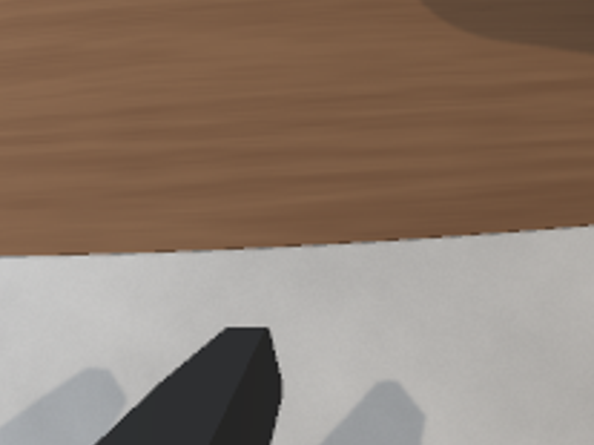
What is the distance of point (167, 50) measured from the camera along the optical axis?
212 mm

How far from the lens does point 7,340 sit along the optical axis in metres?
0.190

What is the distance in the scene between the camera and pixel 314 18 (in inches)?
8.24

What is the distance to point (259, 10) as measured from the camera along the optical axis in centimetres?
21.3

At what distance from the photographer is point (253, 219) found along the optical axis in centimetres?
19.1
